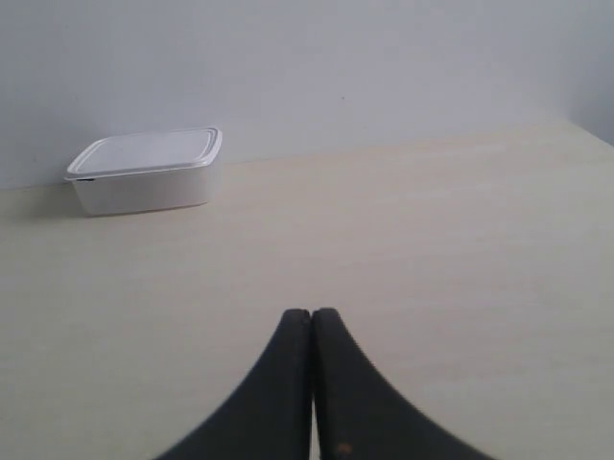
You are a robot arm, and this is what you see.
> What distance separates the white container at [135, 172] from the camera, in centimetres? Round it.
60 centimetres.
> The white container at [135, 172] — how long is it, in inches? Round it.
8 inches end to end.
